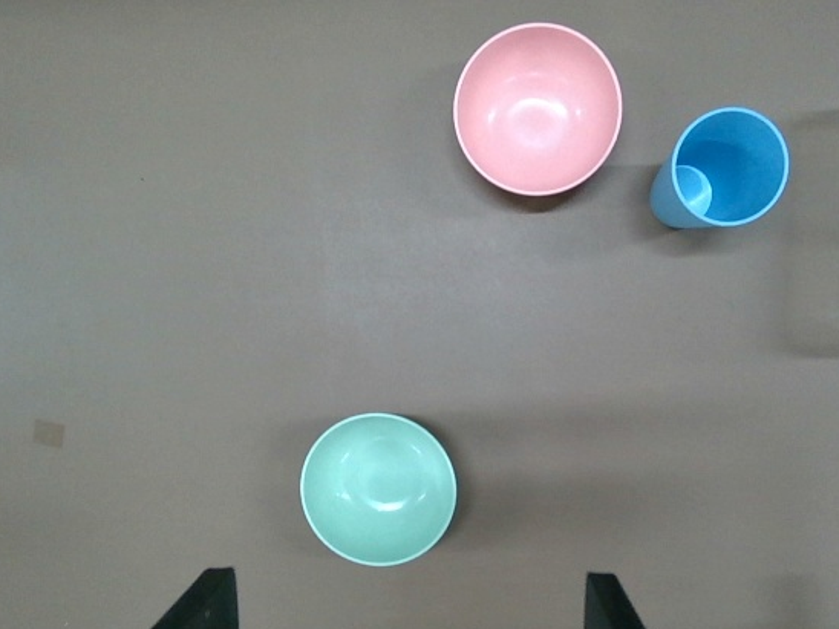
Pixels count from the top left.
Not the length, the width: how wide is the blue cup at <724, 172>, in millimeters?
Around 88 mm.
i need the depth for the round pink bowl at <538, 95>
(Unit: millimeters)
Around 512 mm.
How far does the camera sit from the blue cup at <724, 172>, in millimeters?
Around 493 mm.
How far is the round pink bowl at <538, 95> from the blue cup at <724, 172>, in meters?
Around 0.171 m.
